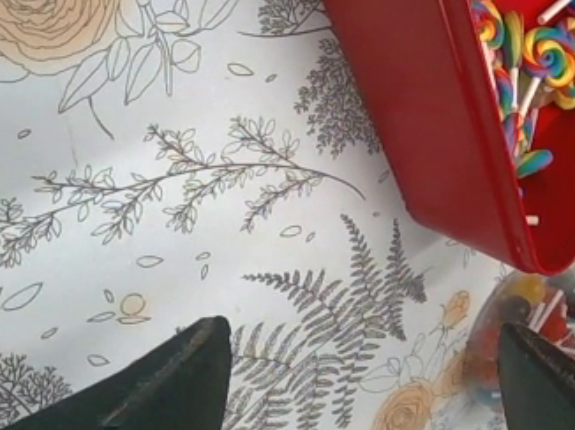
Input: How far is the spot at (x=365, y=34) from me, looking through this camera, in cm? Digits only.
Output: 21.0
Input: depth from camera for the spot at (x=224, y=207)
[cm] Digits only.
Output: 22.0
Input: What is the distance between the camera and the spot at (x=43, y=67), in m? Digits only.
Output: 0.177
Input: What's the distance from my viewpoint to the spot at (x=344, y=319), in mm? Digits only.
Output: 270
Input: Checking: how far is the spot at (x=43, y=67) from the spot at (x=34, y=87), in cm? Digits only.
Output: 0.5
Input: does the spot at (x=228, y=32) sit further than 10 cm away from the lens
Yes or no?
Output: yes
